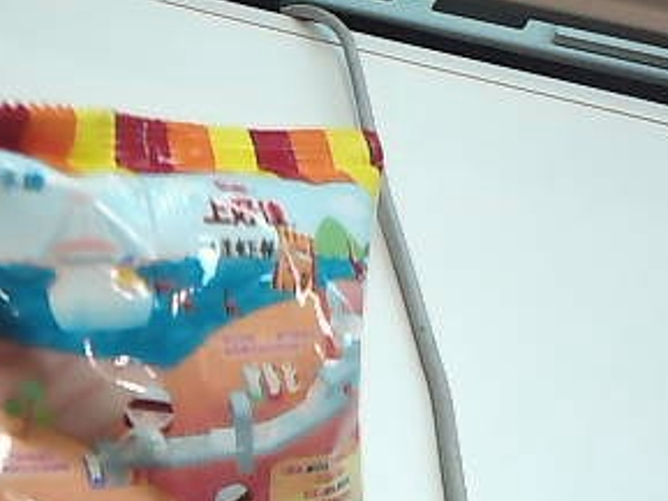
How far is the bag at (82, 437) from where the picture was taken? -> Its depth is about 18 centimetres.
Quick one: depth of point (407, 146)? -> Estimated at 52 centimetres.
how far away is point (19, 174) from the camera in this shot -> The camera is 18 centimetres from point (19, 174).
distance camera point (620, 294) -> Point (620, 294) sits about 46 centimetres away.
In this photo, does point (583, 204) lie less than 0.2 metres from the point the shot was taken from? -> no
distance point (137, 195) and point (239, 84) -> That's roughly 38 centimetres.
